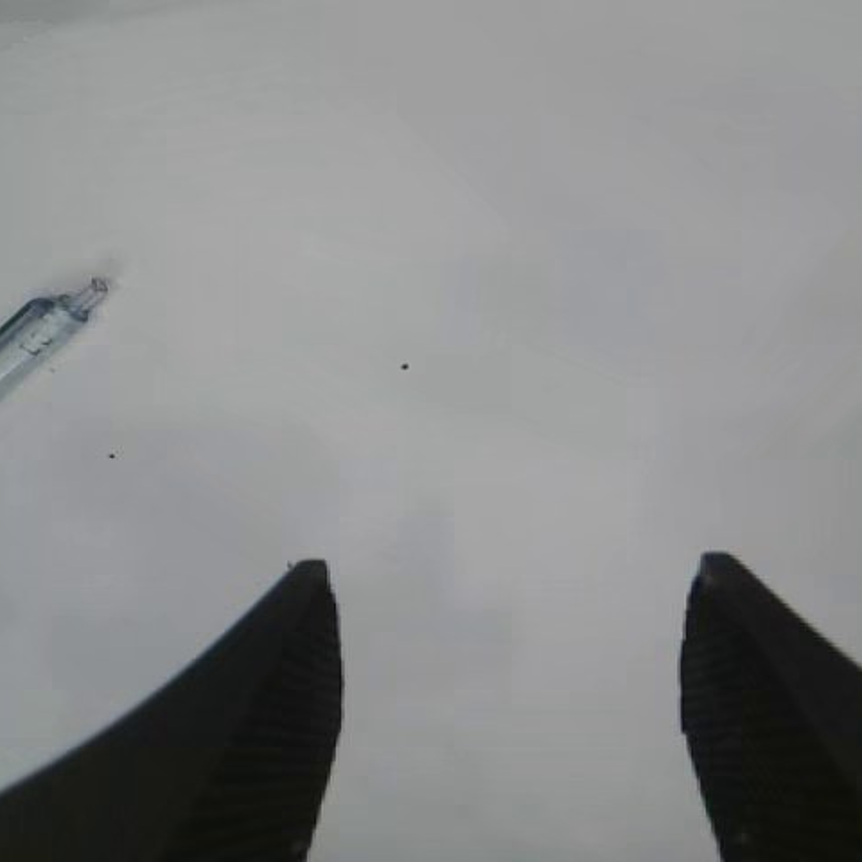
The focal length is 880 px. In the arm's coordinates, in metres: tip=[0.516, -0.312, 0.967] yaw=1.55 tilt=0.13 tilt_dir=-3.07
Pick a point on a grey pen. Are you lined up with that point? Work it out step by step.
Grey pen: at (47, 322)
Going straight down, the gripper lands at: (503, 317)
Gap right in the picture: about -0.143 m
Gap up in the picture: about 0.000 m
Picture right, in the arm's axes = (cos(yaw), sin(yaw)) = (cos(1.55), sin(1.55)) = (0.021, 1.000)
Picture up, in the arm's axes = (-sin(yaw), cos(yaw)) = (-1.000, 0.021)
Move = gap right * picture right + gap up * picture up = -0.143 * (0.021, 1.000) + 0.000 * (-1.000, 0.021) = (-0.003, -0.143) m
New position = tip + move = (0.516, -0.312) + (-0.003, -0.143) = (0.513, -0.455) m
Distance to move = sqrt((-0.003)^2 + (-0.143)^2) = 0.143 m
Lined up (within 0.02 m)? 0.143 >= 0.02, so no
